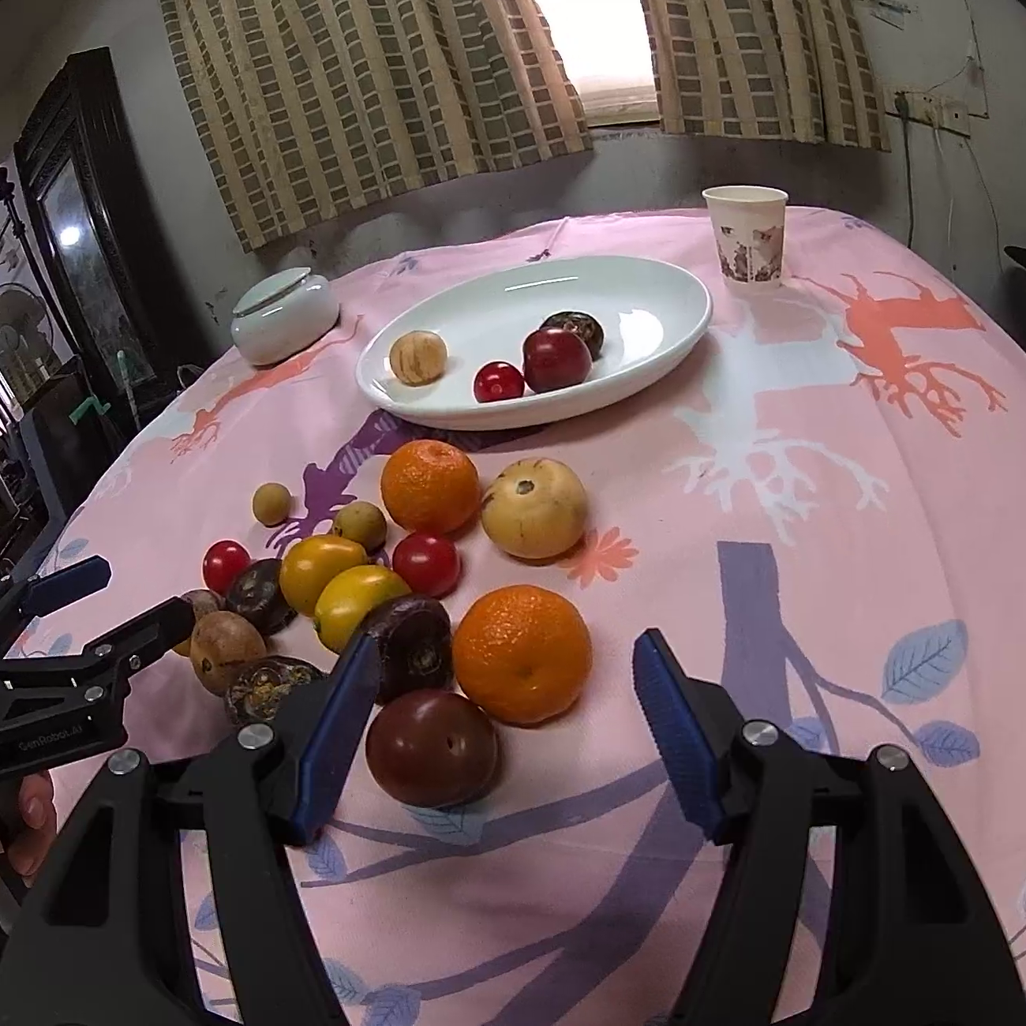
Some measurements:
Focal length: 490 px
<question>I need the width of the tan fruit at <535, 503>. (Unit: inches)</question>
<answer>1.7 inches</answer>
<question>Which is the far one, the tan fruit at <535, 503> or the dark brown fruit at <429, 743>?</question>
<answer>the tan fruit</answer>
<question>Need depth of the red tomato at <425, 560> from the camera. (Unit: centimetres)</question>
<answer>20.1 centimetres</answer>
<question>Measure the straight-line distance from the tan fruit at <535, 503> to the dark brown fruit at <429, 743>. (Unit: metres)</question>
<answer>0.102 metres</answer>
